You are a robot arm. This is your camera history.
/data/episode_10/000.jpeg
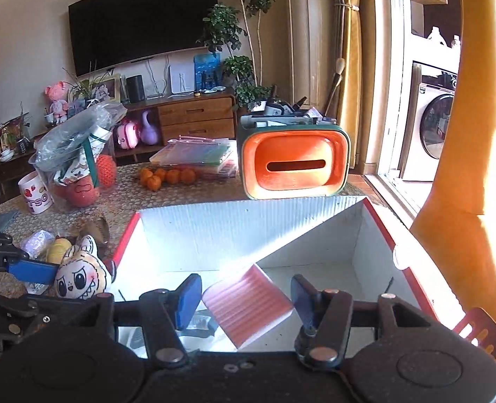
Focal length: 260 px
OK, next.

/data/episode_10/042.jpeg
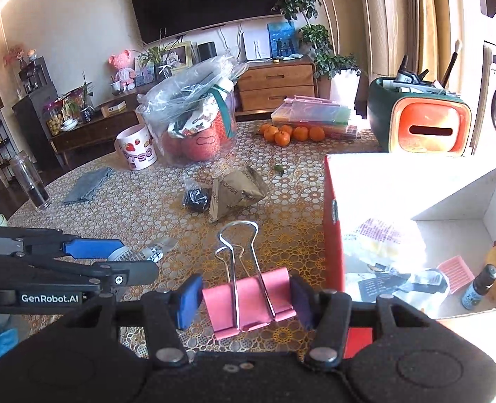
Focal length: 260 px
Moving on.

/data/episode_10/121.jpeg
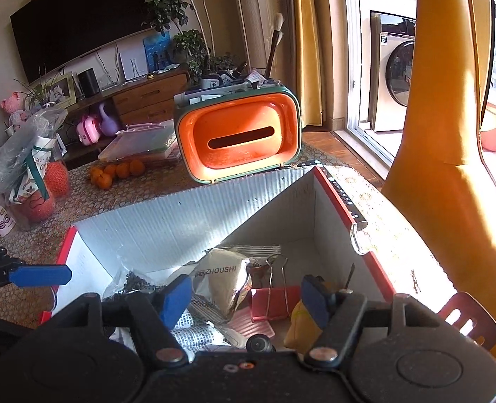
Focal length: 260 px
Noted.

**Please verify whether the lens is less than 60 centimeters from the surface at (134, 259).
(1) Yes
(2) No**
(1)

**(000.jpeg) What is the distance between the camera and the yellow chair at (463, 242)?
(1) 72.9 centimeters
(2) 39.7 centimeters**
(2)

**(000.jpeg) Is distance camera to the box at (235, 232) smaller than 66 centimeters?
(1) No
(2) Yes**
(2)

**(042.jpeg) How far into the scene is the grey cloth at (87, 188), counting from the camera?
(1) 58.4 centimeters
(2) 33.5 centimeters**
(1)

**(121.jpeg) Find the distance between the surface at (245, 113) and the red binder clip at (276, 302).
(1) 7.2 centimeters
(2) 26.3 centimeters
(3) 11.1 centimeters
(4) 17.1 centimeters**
(2)

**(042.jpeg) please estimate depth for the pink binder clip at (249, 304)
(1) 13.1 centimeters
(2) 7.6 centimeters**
(1)

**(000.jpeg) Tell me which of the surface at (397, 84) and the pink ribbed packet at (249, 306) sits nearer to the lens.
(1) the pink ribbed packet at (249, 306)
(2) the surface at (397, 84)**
(1)

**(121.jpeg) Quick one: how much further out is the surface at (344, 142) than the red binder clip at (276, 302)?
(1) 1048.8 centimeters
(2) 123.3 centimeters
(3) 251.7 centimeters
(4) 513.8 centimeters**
(2)

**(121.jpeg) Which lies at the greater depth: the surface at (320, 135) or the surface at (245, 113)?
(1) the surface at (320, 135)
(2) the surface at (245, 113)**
(1)

